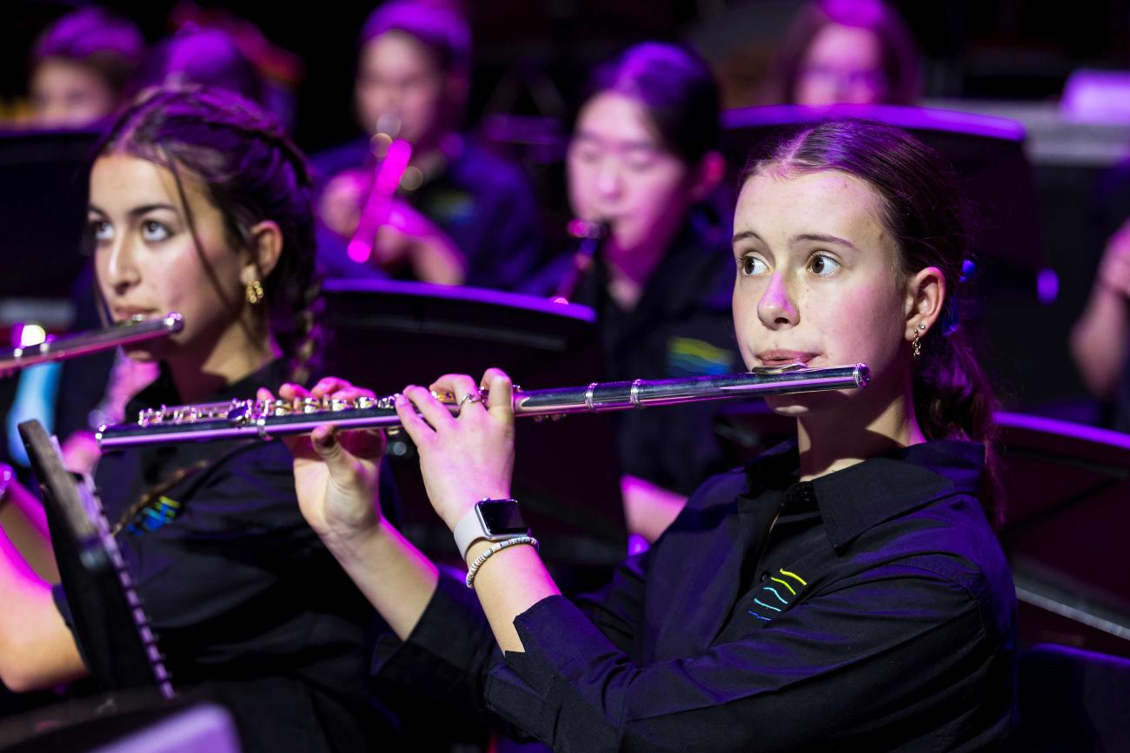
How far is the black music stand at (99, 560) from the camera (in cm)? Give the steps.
Endpoints: (28, 420), (136, 688)
Real size ≈ 28.3 cm
Size in pixels = √((136 - 28)² + (688 - 420)²) = 289 px
Focal length ≈ 2550 px
Distance from the camera = focal length · real size / size in pixels = 2550 · 28.3 / 289 = 249.7 cm
